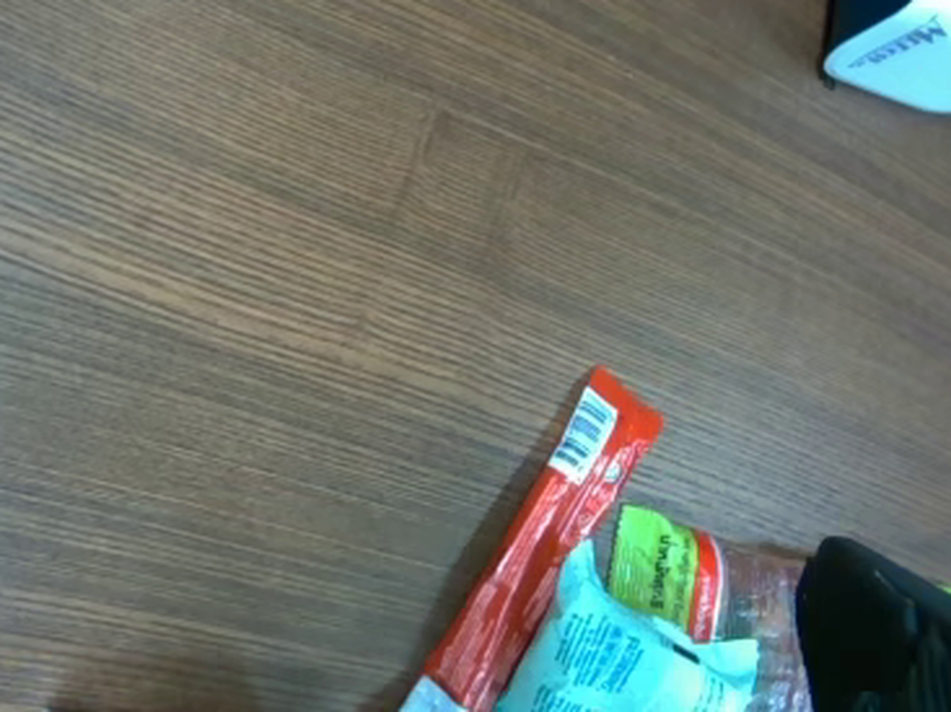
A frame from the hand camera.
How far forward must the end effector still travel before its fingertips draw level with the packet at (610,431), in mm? 183 mm or so.
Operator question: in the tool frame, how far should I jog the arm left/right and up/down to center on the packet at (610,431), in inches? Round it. The gripper should go 3 in to the right and 4 in down.
